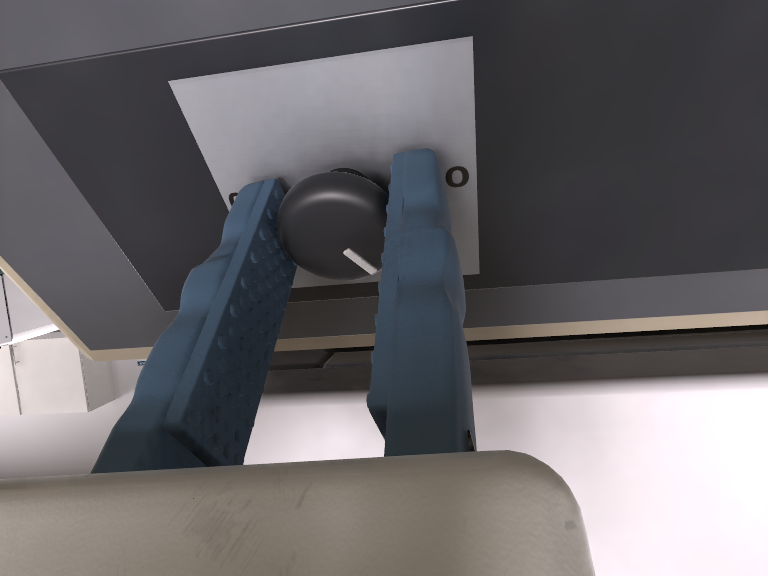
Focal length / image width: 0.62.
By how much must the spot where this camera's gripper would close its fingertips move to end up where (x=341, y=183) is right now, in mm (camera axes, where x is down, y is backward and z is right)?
(3, 19, -14)

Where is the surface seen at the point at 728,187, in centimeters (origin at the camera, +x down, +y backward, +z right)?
(-2.7, -13.3, 9.4)

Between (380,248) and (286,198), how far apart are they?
0.026 meters

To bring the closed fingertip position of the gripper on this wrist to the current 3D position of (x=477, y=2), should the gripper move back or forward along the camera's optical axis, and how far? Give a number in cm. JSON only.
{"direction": "back", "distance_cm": 3.0}

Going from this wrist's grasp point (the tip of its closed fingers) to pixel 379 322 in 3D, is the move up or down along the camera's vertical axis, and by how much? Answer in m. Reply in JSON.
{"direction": "down", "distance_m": 0.033}

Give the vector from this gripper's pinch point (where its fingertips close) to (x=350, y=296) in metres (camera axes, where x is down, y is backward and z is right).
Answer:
(0.030, -0.038, -0.016)

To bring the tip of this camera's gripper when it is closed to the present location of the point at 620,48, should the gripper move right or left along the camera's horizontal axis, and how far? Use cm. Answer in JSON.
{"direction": "right", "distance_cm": 4.8}

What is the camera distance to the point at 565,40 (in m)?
0.109

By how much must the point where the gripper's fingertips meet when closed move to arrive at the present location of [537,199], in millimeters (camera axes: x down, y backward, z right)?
(2, -5, 39)

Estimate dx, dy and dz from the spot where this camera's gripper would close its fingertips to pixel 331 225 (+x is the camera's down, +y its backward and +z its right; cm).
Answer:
(1.2, 1.4, -1.7)

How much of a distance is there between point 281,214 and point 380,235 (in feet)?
0.082

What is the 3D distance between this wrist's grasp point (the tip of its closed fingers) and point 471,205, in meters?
0.022

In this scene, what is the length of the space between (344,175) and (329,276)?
2.9 cm

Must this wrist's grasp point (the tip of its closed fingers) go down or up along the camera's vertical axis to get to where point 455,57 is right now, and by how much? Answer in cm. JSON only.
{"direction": "up", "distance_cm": 2.5}

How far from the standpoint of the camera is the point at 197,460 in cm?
9.0

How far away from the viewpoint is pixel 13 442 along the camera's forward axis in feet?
14.557

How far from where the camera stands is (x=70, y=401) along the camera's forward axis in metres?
3.925

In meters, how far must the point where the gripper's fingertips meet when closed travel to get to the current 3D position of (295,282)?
0.055

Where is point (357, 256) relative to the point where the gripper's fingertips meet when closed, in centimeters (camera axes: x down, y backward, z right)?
(1.9, 0.8, -1.1)

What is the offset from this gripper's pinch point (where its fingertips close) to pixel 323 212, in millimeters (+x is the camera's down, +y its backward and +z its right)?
(9, 17, -19)
